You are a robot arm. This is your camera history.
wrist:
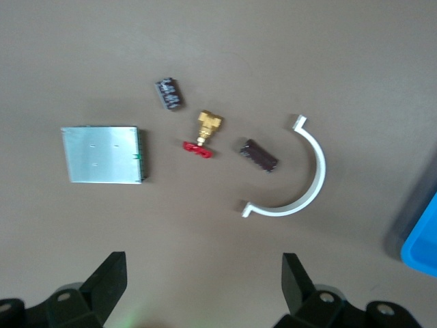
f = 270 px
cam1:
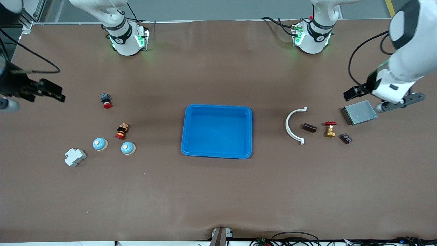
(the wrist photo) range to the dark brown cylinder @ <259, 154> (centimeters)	44.4
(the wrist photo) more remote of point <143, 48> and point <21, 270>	point <21, 270>
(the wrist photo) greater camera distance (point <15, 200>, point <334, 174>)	point <15, 200>
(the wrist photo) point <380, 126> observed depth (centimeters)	43.2
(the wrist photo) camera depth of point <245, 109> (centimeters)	44.6
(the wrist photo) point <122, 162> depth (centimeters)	44.8
